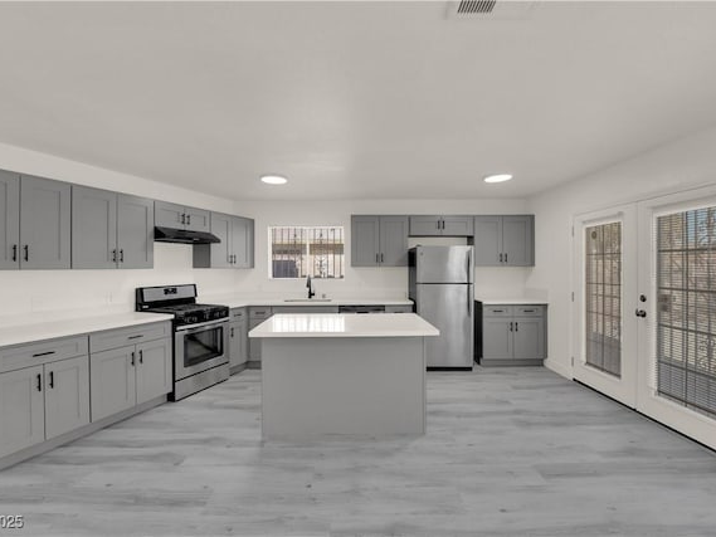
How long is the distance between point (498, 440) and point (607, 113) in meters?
2.54

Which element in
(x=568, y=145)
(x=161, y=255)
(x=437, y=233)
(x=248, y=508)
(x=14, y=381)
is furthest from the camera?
(x=437, y=233)

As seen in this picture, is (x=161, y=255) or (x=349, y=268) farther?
(x=349, y=268)

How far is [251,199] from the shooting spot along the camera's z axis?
5395 millimetres

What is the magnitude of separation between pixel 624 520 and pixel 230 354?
4033 millimetres

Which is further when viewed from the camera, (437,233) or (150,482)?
(437,233)

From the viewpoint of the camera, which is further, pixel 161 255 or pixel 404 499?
pixel 161 255

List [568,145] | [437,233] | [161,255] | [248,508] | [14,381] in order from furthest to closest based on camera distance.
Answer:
[437,233] → [161,255] → [568,145] → [14,381] → [248,508]

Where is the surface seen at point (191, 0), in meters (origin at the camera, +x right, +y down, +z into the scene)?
(-0.64, -1.03, 1.32)

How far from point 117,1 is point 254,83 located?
0.69 metres

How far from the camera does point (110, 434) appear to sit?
2905 millimetres

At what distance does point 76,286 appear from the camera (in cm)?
340

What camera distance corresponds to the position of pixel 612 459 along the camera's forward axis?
254 centimetres

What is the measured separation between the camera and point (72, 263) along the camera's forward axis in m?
3.12

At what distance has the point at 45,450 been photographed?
8.57 ft

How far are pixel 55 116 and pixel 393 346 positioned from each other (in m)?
2.96

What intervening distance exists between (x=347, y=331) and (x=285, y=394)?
78 cm

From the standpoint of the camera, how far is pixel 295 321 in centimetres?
318

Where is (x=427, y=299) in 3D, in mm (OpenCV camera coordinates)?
(965, 438, 4837)

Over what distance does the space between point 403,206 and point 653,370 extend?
3.58m

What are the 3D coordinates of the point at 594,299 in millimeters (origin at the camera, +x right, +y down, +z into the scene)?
(2739, 364, 4033)

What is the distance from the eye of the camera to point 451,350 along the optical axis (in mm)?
4747

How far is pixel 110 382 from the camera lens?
3.01 metres
